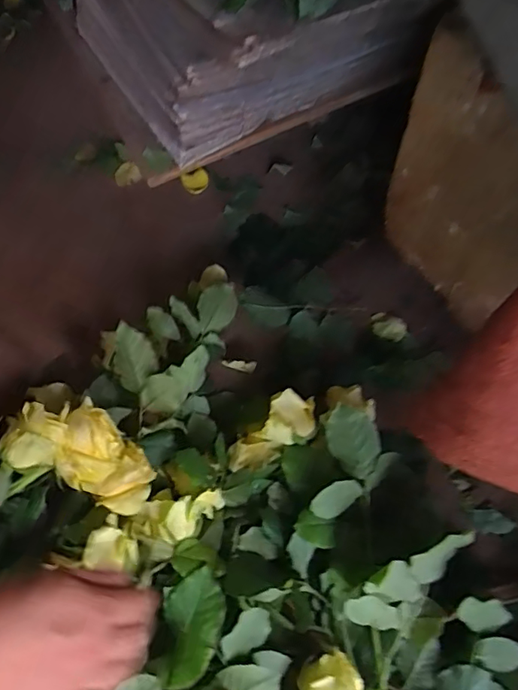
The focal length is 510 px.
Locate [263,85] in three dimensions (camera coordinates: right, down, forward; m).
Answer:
(0.004, -0.220, 0.418)

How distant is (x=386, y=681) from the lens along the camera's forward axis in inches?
17.37

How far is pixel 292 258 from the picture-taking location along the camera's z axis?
62.2 centimetres

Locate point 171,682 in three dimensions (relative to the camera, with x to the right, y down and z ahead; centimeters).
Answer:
(-6.4, 24.7, 39.5)

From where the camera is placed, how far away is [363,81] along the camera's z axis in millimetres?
459

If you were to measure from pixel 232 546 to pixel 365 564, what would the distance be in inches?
4.68

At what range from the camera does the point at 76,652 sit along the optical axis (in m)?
0.299

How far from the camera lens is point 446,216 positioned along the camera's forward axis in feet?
1.611

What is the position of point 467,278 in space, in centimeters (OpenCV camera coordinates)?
(21.0, -6.8, 51.7)

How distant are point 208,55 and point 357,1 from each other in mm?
112

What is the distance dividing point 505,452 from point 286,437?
0.215 metres

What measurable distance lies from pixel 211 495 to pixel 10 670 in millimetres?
216

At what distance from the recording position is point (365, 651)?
459 millimetres

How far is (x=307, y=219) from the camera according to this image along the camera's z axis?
652 mm

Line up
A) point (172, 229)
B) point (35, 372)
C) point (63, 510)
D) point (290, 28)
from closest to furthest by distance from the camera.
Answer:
1. point (290, 28)
2. point (63, 510)
3. point (35, 372)
4. point (172, 229)

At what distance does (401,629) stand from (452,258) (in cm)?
34.2

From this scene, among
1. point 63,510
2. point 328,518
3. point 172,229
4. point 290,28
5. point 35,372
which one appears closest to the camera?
point 290,28

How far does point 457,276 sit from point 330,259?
0.508 feet

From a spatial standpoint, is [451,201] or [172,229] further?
[172,229]

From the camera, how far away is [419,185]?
49.7 cm

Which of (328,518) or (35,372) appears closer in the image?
(328,518)

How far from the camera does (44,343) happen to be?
588mm
